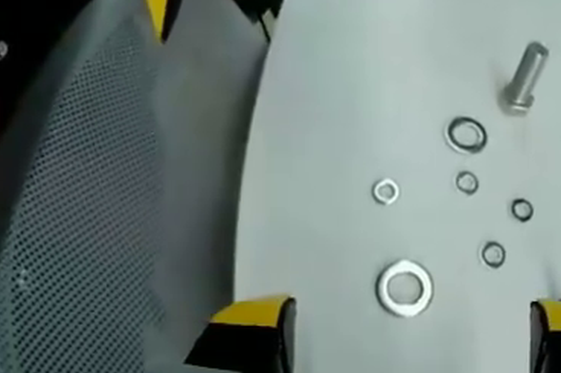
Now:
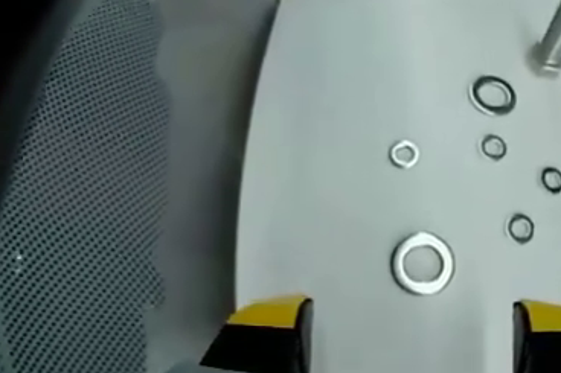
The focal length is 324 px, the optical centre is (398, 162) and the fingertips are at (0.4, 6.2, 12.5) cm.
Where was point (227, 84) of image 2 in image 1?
[222, 124]
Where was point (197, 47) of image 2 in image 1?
[193, 89]
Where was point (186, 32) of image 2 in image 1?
[183, 74]
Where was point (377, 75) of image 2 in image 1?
[359, 119]
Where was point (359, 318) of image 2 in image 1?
[347, 338]
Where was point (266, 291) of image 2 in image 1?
[251, 295]
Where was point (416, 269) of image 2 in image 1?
[398, 293]
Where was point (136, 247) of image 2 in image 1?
[134, 270]
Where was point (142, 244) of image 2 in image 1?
[140, 267]
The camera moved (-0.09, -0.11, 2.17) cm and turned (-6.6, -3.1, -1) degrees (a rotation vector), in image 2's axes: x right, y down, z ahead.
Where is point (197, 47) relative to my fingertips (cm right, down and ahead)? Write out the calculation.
Match in image 1: (193, 89)
Lens distortion: too large to triangulate
Estimated depth ≈ 19.0 cm
Right of the camera ≈ -14.5 cm
Down from the camera ≈ -8.3 cm
Offset = (right, down, depth) - fingertips = (-14.5, -8.3, 19.0) - (0.4, 6.2, 12.5) = (-14.9, -14.5, 6.5) cm
Would the fingertips close on that exact spot? no
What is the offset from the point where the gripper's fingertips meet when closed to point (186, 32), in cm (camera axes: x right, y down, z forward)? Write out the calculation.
Match in image 1: (183, 74)
Lens distortion: too large to triangulate
Estimated depth ≈ 17.7 cm
Right of the camera ≈ -14.8 cm
Down from the camera ≈ -9.1 cm
Offset = (right, down, depth) - fingertips = (-14.8, -9.1, 17.7) - (0.4, 6.2, 12.5) = (-15.2, -15.3, 5.2) cm
Would the fingertips close on that exact spot? no
